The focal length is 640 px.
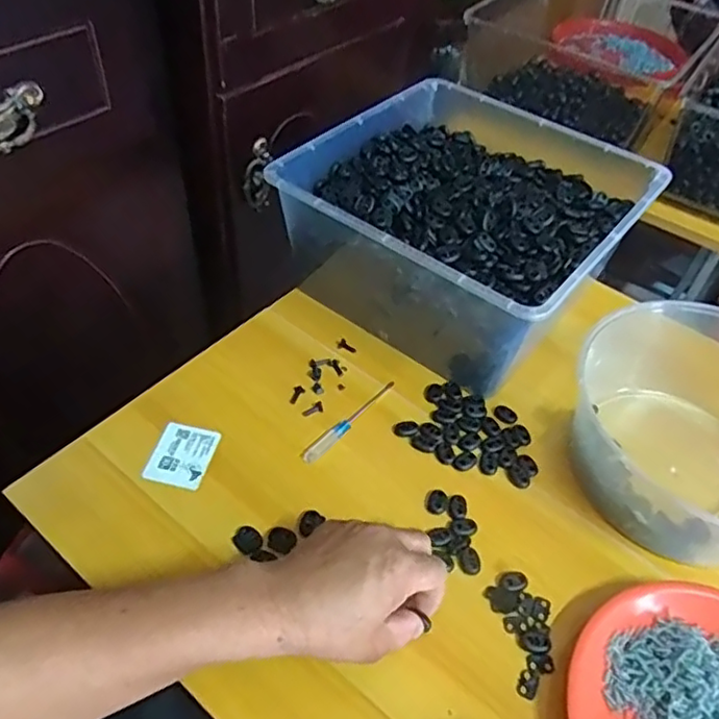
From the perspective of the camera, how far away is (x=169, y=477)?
1.763ft

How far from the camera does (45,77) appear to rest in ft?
1.688

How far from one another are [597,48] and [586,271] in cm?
95.0

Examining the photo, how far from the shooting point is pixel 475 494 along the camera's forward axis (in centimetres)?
54.4

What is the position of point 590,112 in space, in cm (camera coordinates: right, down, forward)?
(37.2, -39.9, 103.2)

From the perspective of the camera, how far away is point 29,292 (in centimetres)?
62.3

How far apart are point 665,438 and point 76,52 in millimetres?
614

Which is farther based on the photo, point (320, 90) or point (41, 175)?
point (320, 90)

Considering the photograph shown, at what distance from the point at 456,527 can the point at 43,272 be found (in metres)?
0.455

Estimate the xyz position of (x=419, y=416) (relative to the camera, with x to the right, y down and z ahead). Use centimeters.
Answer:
(5.6, 5.3, 59.7)

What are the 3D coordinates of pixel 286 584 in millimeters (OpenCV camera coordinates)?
(-45, 137, 390)

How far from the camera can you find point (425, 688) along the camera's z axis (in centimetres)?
44.1

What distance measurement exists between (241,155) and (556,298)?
38.5 cm

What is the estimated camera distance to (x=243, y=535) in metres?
0.499

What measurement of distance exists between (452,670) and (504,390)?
0.274 m

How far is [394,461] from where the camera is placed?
562 millimetres

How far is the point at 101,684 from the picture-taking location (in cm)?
34.9

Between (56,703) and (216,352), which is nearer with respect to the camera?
(56,703)

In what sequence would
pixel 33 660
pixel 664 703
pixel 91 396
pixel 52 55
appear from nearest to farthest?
pixel 33 660
pixel 664 703
pixel 52 55
pixel 91 396

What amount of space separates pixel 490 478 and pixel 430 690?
7.14 inches

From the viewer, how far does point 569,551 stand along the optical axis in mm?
520

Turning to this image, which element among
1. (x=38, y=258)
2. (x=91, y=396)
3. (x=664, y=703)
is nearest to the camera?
(x=664, y=703)

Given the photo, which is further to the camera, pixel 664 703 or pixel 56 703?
pixel 664 703
